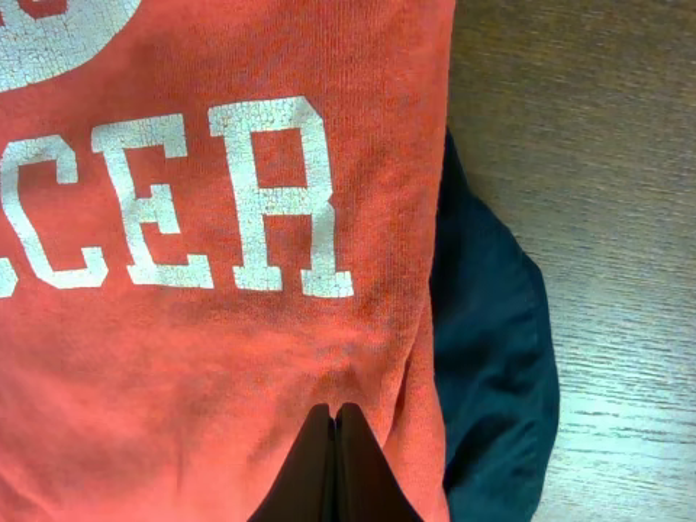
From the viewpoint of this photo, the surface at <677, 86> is 0.15 m away.
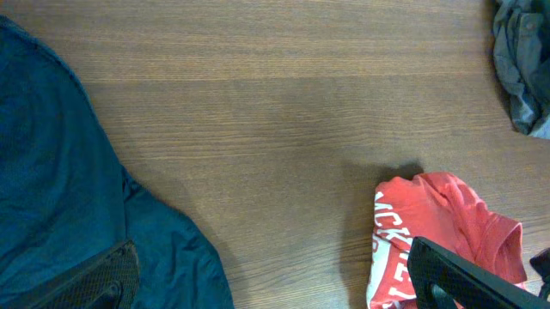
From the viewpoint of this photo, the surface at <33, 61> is 0.30 m away.
